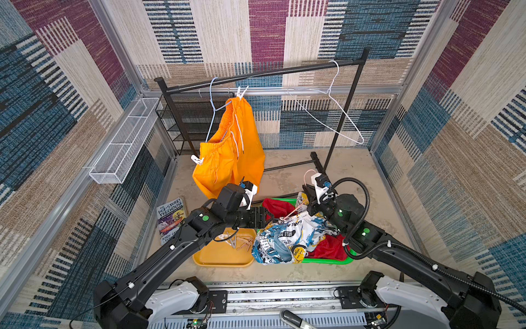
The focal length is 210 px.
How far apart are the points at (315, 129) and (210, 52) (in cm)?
65.2
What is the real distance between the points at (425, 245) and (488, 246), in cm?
27.1
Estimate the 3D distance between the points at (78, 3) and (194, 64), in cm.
37.0
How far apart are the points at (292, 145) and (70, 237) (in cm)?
103.9
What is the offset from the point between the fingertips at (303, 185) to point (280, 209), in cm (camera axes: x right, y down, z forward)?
-7.4, 11.0, 13.9
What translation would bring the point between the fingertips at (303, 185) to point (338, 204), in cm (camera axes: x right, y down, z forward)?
5.8, 3.6, -18.9
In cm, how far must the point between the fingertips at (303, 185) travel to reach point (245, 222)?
24.9
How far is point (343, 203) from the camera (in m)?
0.554
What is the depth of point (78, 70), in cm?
63.6
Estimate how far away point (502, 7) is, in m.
0.566
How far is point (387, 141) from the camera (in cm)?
111.8
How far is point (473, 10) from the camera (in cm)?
64.9
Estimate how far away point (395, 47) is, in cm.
84.0
